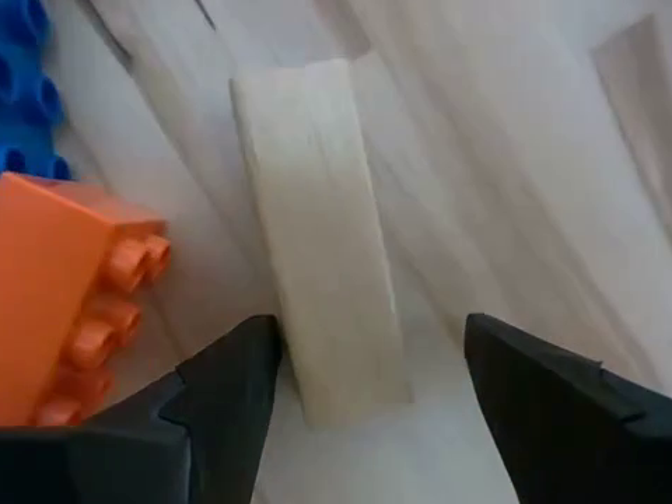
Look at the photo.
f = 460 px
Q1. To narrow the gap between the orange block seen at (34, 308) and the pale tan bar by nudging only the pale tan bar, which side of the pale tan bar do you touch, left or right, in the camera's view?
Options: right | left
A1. right

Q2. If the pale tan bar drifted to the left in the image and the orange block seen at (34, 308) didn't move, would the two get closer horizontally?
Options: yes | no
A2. yes

